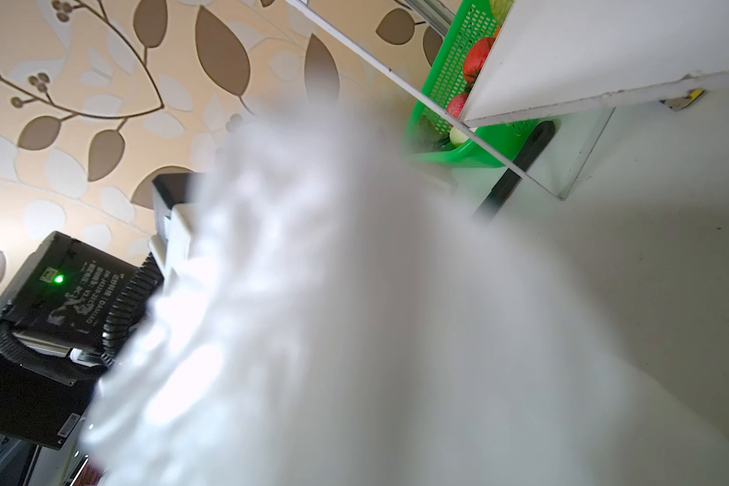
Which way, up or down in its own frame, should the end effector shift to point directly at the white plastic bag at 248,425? down
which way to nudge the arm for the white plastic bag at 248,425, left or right left
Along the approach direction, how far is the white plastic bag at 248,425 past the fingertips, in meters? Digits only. 0.023
